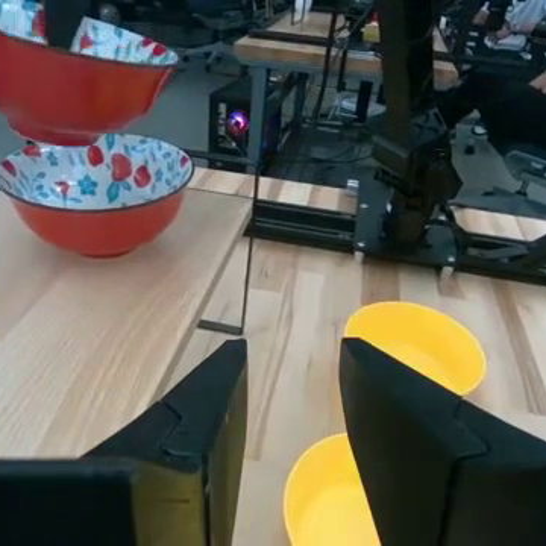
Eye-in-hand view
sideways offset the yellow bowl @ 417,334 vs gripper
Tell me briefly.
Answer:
14.6 cm right, roughly.
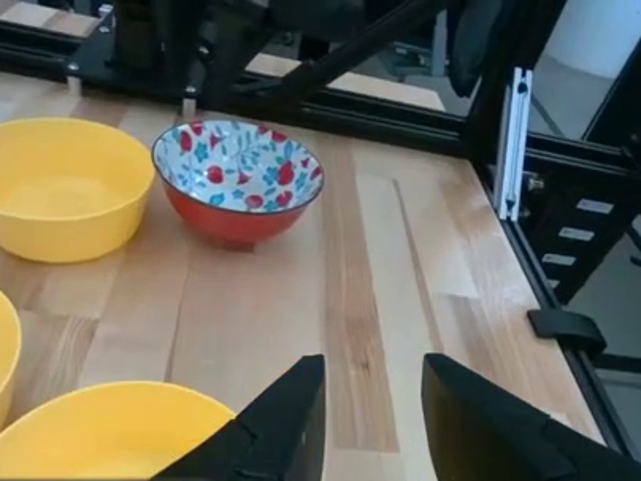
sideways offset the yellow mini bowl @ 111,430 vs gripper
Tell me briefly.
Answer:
11.0 cm left, roughly.
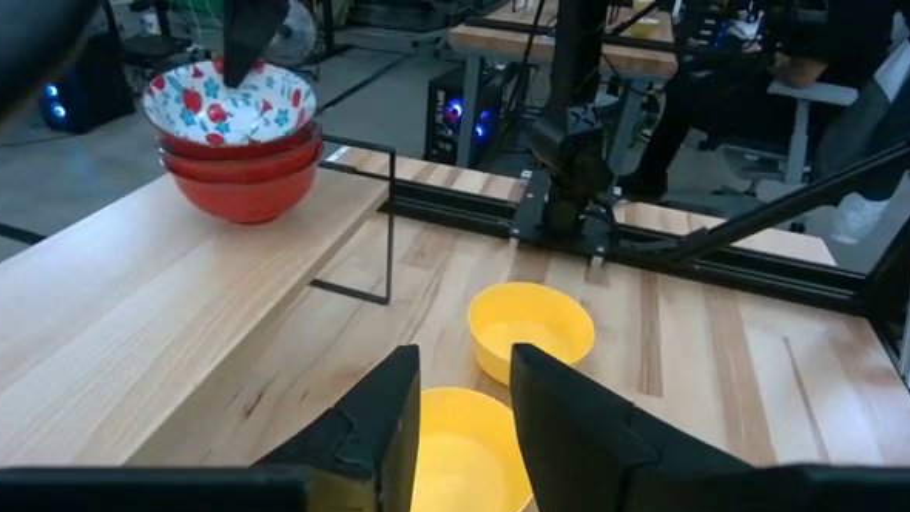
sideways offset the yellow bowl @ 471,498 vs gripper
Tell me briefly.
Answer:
2.4 cm right, roughly.
